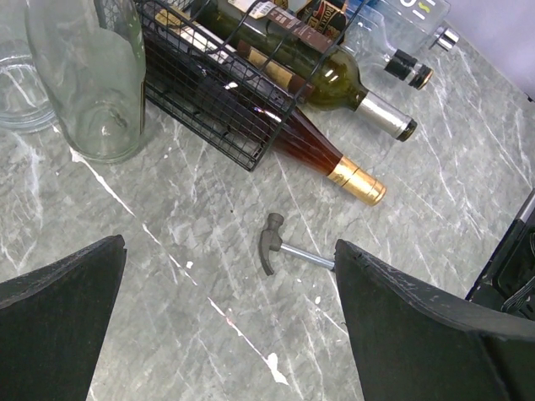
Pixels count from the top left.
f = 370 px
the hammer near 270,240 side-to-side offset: 3 cm right.
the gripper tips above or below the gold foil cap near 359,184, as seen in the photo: Below.
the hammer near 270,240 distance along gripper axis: 13 cm.
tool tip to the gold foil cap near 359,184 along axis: 19 cm.
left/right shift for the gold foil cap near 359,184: 13 cm right.
